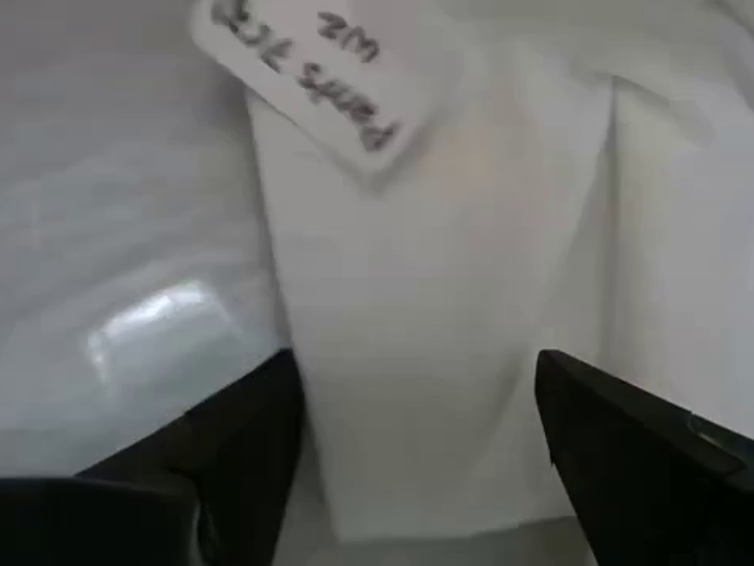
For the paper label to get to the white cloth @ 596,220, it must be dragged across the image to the right.
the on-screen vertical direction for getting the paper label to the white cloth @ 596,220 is down
